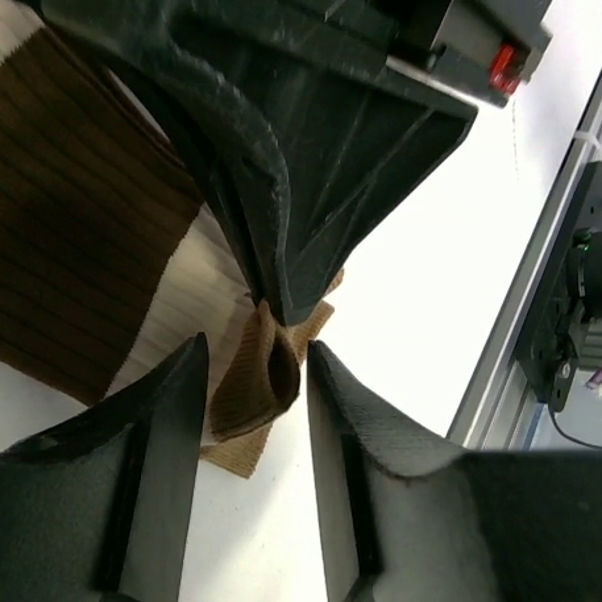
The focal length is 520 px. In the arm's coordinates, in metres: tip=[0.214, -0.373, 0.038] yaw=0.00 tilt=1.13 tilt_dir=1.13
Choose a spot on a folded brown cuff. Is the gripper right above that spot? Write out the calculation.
Folded brown cuff: pixel (258, 385)
Where the gripper would land: (255, 350)
Gap right in the picture ≈ -0.001 m
Gap up in the picture ≈ -0.009 m
Picture right, in the arm's axes = (cos(yaw), sin(yaw)) = (cos(0.00), sin(0.00)) = (1.000, 0.000)
Picture up, in the arm's axes = (-sin(yaw), cos(yaw)) = (0.000, 1.000)
Move = gap right · picture right + gap up · picture up = -0.001 · (1.000, 0.000) + (-0.009) · (0.000, 1.000) = (-0.001, -0.009) m
New position = tip + move = (0.214, -0.373) + (-0.001, -0.009) = (0.213, -0.382) m
Distance to move = √((-0.001)² + (-0.009)²) = 0.009 m
Lined up (within 0.02 m)? 0.009 < 0.02, so yes
